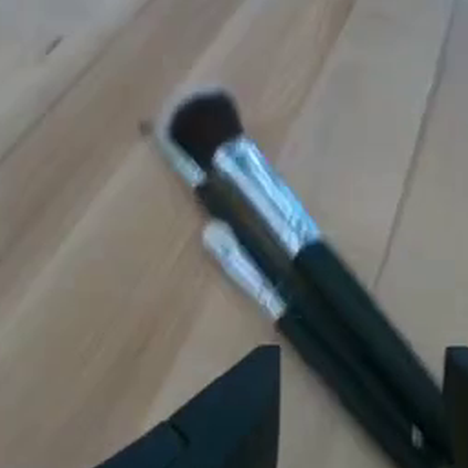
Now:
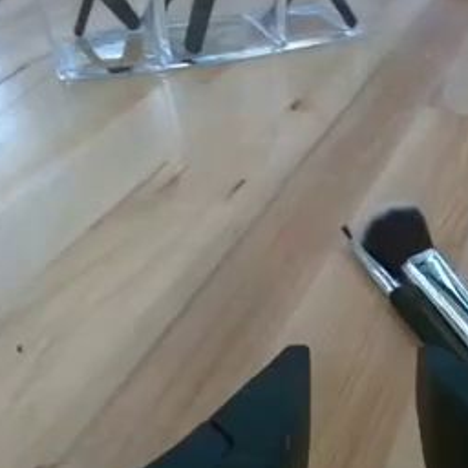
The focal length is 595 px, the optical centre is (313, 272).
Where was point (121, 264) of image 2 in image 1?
out of view
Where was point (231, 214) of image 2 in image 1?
[43, 77]
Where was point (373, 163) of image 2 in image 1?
[209, 27]
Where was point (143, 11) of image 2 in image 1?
out of view
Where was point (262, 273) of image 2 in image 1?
[74, 144]
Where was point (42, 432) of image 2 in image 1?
out of view
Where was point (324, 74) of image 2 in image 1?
out of view
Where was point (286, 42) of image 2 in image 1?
out of view
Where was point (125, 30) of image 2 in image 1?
out of view
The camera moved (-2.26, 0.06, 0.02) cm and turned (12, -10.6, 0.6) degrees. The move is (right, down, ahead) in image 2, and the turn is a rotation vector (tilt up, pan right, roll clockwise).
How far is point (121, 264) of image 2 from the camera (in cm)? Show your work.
Match in image 1: out of view, so can't triangulate
Depth ≈ 20.6 cm
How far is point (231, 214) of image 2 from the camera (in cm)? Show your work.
Match in image 1: (43, 77)
Lens distortion: small
Without the rotation = (43, 77) rotated by (-12, 10.6, -0.6) degrees = (174, 218)
Parallax in x = 174 - 231 = -57 px
Pixels from centre = 174 - 313 = -139 px
Depth = (focal length * move right - pixels from centre * move ahead) / parallax = (595 * (-2.26) - (-139) * 0.02) / (-57) = (-1344.7 - (-2.78)) / (-57) = -1341.92 / (-57) = 23.5 cm
